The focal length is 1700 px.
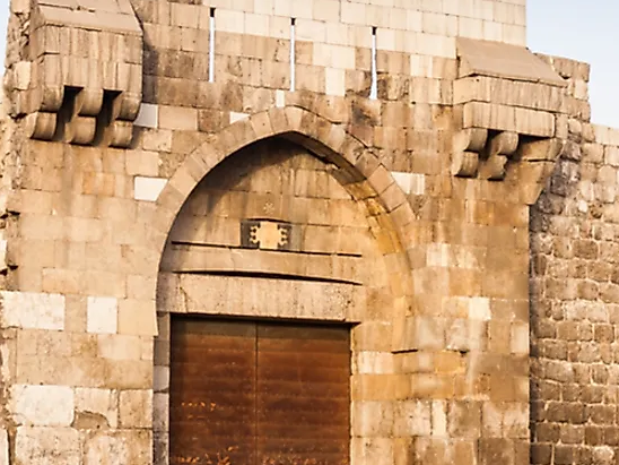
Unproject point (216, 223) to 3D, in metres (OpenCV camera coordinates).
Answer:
(-0.99, -0.10, 18.09)

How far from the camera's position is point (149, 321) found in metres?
17.1

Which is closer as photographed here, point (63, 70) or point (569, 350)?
point (63, 70)

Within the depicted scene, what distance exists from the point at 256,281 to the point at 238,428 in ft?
5.17

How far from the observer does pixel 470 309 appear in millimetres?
18649

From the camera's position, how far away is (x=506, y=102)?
18.8 meters

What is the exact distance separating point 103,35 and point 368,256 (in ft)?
13.6

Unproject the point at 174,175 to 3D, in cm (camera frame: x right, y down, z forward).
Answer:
(-138, -58, 1741)

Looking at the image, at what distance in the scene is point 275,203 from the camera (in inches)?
726

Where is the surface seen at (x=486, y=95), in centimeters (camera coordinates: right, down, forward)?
(194, -150, 1863)

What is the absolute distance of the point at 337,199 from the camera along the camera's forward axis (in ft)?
61.8

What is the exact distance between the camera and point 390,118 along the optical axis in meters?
18.6

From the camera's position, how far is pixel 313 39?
18316 mm

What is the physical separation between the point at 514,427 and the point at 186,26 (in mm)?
5605

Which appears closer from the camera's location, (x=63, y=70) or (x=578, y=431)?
(x=63, y=70)

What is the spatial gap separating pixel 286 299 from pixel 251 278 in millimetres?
453

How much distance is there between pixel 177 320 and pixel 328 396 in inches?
78.7

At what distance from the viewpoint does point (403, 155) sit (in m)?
18.6

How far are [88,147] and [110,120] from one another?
36cm

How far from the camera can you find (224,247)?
18.1m

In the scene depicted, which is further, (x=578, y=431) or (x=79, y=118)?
(x=578, y=431)
